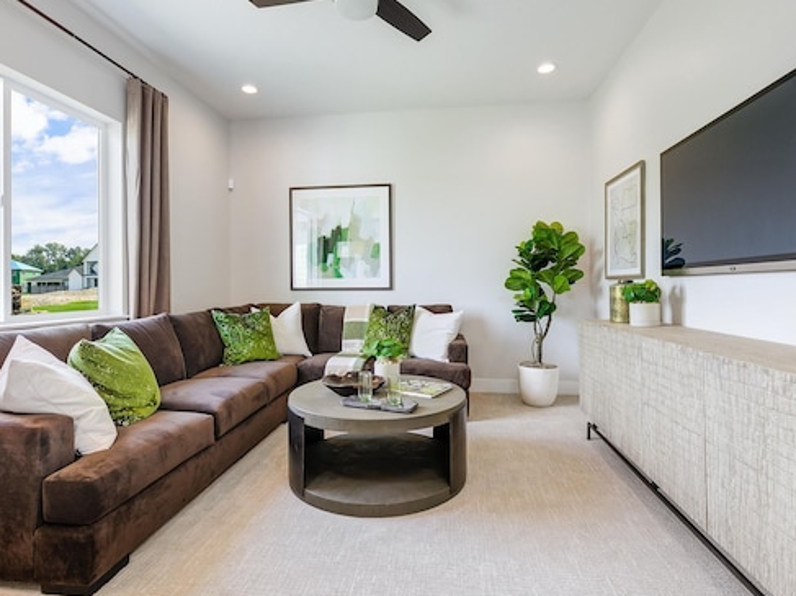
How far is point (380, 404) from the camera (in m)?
2.383
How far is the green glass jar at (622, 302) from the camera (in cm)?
295.8
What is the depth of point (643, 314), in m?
2.699
